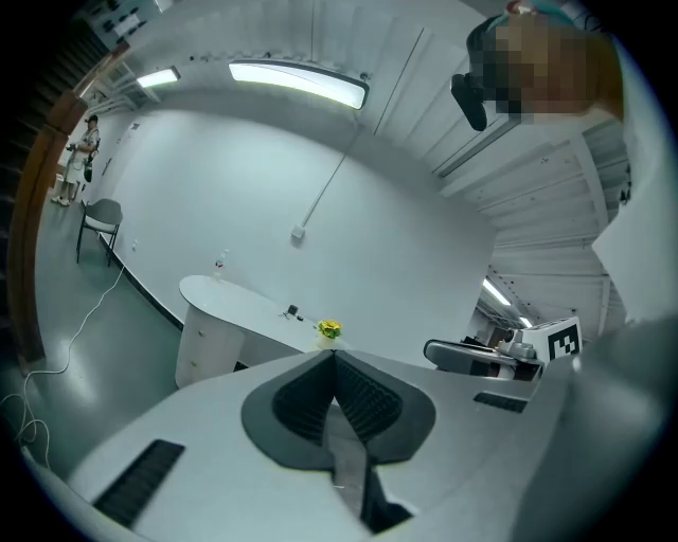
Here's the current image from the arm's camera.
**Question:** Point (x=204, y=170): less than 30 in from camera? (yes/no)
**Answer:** no

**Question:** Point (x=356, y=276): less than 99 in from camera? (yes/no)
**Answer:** yes

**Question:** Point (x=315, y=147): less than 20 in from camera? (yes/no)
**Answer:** no

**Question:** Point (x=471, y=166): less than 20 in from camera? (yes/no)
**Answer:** no

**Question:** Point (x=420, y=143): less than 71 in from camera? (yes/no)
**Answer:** yes

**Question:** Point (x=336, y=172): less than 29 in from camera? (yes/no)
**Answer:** no

